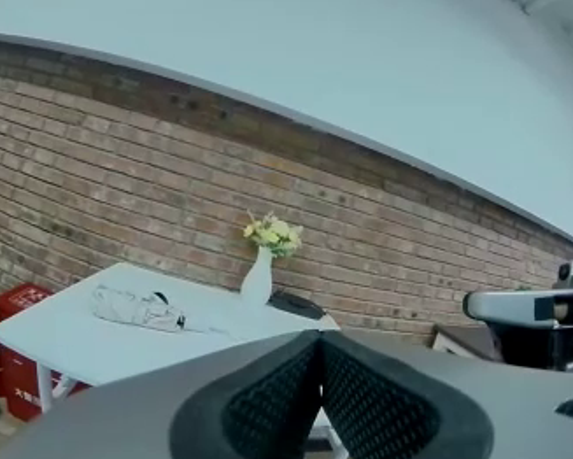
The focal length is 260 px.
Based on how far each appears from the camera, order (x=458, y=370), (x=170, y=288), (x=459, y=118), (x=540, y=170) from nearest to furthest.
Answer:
(x=458, y=370)
(x=170, y=288)
(x=459, y=118)
(x=540, y=170)

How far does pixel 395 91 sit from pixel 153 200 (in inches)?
38.33

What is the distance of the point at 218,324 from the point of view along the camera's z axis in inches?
26.83

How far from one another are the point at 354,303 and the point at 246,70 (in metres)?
0.968

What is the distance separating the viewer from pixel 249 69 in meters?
0.772

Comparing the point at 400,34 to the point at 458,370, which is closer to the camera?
the point at 458,370

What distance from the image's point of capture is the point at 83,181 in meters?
0.844

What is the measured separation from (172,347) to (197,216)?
51.2cm

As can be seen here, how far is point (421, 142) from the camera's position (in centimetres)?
89.8

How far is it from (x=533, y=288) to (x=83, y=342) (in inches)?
83.99

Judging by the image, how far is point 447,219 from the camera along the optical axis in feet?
3.620

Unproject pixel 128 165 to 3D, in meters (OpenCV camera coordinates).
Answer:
(-0.569, -0.219, 0.869)

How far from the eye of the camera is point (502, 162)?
97.9 cm

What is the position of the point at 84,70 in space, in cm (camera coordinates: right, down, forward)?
(-79.5, -58.6, 79.4)

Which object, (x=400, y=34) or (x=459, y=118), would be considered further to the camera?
(x=459, y=118)

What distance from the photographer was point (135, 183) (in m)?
0.880

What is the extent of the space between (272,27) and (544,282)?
7.056 ft

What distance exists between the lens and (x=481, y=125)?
0.941 metres

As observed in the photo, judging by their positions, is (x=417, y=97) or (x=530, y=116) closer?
(x=417, y=97)

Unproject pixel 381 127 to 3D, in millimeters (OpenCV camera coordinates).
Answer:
(337, -368, 865)

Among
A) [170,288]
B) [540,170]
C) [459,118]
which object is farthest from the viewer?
[540,170]

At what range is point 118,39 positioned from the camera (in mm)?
688

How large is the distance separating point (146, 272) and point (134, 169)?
1.204 feet
